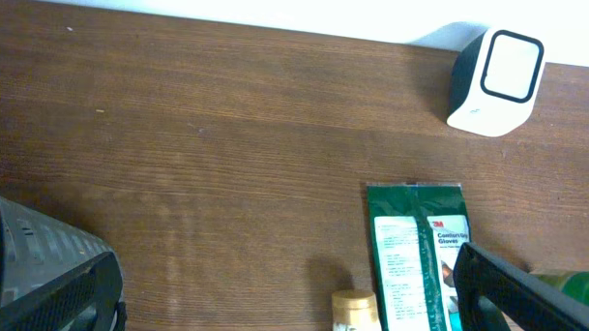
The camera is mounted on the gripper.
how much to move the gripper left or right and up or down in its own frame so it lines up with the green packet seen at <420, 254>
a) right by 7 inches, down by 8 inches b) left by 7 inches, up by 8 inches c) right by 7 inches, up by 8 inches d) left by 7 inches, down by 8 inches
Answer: a) right by 7 inches, down by 8 inches
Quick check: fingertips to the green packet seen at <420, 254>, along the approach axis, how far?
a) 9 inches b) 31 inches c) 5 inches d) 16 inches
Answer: a) 9 inches
